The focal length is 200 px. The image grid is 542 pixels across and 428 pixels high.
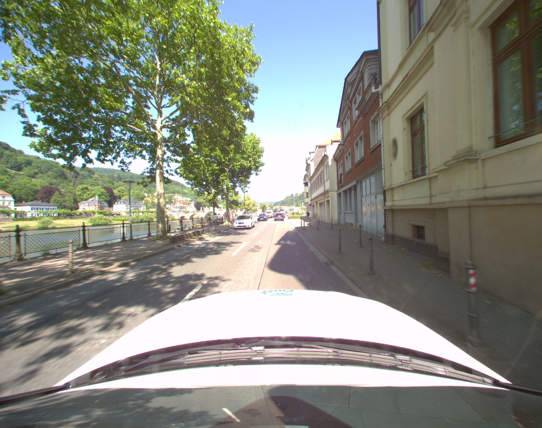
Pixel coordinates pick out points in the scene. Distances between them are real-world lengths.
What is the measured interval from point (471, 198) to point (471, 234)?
642 mm

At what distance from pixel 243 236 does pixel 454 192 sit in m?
11.0

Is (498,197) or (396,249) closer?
(498,197)

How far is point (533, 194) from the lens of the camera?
8.37 ft

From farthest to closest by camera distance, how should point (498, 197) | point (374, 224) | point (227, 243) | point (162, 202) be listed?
point (162, 202), point (374, 224), point (227, 243), point (498, 197)

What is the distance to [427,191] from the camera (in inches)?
229

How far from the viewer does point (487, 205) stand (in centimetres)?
326

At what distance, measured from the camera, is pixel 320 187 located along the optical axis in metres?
29.4

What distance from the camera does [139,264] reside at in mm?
6590

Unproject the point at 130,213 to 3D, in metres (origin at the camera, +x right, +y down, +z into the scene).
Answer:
(-8.96, 0.06, 12.57)

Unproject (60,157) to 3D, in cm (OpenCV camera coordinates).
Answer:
(-1173, -300, 1111)

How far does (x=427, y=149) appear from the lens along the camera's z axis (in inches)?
224

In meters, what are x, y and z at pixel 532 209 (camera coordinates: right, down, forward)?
(3.30, -0.04, 2.60)

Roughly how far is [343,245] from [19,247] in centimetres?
1236

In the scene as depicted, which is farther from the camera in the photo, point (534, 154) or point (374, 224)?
point (374, 224)

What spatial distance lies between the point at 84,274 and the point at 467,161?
9016 mm

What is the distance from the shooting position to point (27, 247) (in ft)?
25.5

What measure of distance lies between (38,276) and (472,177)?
10242 millimetres

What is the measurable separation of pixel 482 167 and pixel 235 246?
8.34 m

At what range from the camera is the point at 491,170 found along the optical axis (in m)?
3.35

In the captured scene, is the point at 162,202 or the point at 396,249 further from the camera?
the point at 162,202

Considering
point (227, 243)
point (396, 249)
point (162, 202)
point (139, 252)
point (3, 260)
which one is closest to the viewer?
point (3, 260)

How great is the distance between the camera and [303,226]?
774 inches
